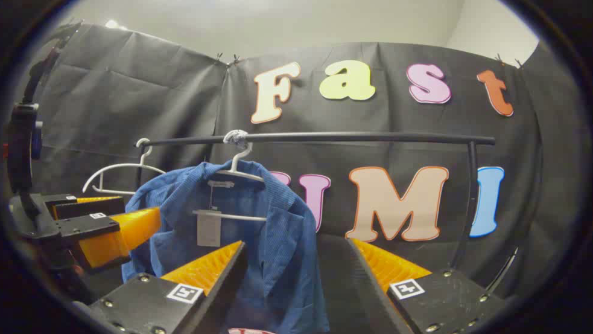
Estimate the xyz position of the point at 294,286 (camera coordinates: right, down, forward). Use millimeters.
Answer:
(-5, 351, 410)

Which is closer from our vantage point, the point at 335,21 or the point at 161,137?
the point at 161,137

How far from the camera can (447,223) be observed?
0.52 m

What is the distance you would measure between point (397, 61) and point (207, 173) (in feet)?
3.11

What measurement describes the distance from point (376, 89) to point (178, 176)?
789 mm

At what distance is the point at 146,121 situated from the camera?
0.67 m

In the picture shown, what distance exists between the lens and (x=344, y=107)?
29.49 inches

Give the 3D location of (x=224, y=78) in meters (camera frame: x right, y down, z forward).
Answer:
(-0.479, -0.666, 1.100)

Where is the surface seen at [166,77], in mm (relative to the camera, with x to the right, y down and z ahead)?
(-694, -536, 747)

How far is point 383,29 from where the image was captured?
2.446ft

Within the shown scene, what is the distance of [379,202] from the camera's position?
61.2 cm

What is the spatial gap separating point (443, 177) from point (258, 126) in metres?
0.83

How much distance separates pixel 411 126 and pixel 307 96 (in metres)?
0.48

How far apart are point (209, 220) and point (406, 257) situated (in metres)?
0.68

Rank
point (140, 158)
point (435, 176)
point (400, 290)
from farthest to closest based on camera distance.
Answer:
point (435, 176) → point (140, 158) → point (400, 290)

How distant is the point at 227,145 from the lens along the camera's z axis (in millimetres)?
918

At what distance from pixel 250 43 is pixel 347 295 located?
5.898ft

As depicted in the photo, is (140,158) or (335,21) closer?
(140,158)

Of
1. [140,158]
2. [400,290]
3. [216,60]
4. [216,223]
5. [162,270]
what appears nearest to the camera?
[400,290]

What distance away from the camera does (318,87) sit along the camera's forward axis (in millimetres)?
817

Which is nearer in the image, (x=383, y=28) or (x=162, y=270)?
(x=162, y=270)

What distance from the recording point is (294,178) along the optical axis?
2.531ft

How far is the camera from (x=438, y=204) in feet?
1.75
